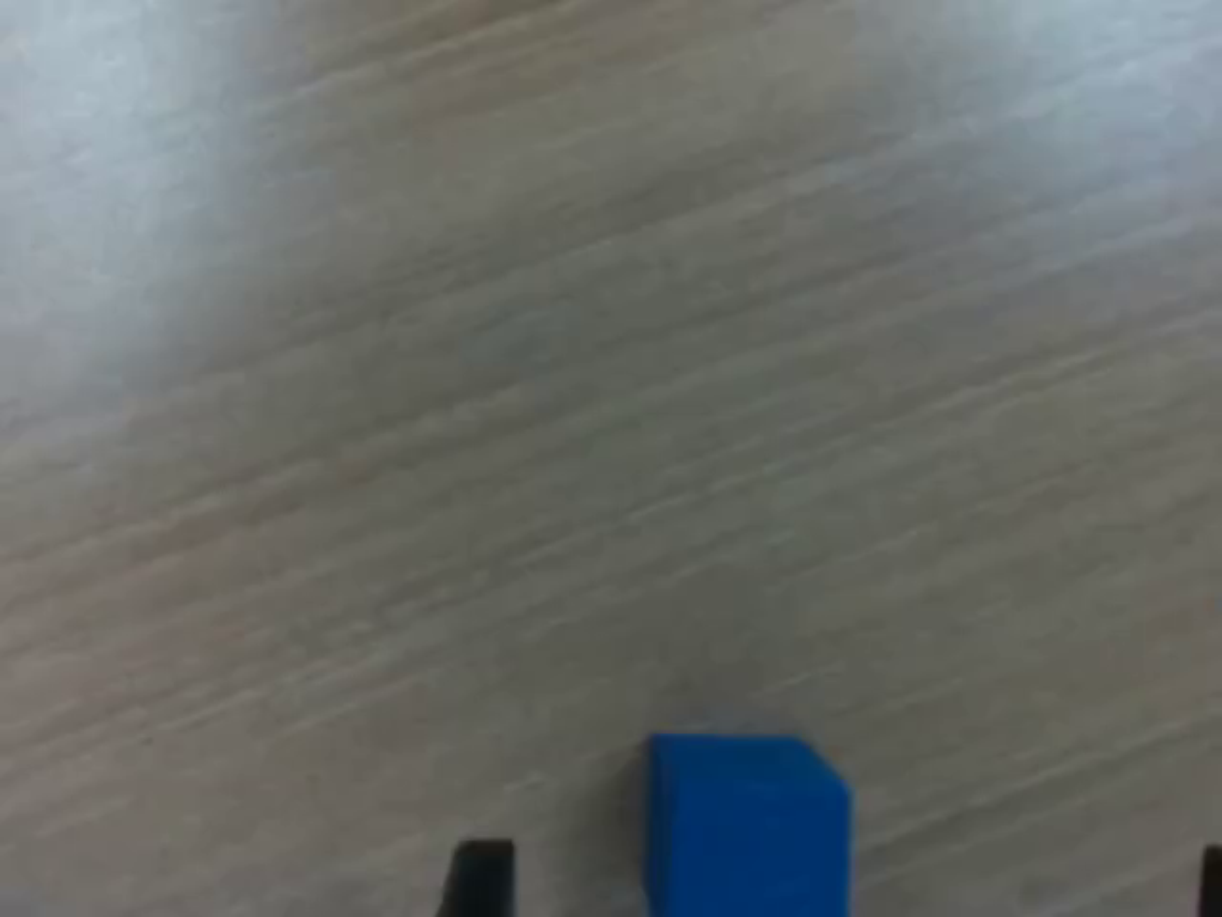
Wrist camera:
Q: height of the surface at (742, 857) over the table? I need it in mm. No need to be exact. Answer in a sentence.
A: Measured up from the table, the surface at (742, 857) is at 27 millimetres.
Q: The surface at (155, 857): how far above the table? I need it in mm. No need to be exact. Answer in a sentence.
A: Measured up from the table, the surface at (155, 857) is at 0 millimetres.
